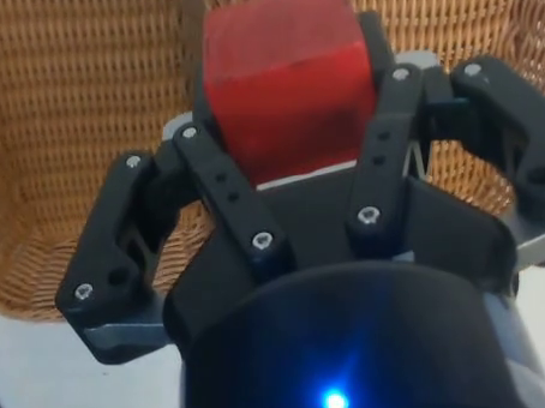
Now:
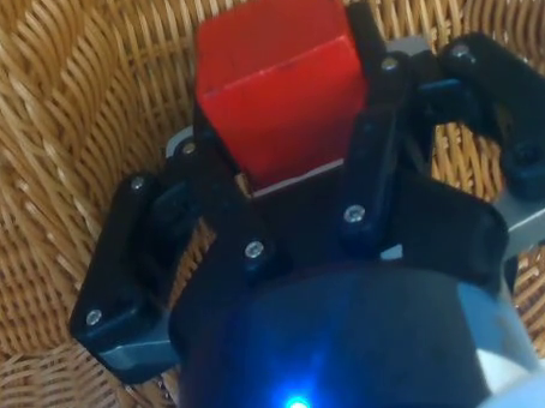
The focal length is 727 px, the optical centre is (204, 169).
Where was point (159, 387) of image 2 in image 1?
hidden
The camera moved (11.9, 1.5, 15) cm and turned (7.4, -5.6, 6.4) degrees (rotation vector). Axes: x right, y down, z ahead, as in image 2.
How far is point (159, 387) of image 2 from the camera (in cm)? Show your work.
Same point in image 1: hidden, so can't triangulate
Depth ≈ 30.6 cm
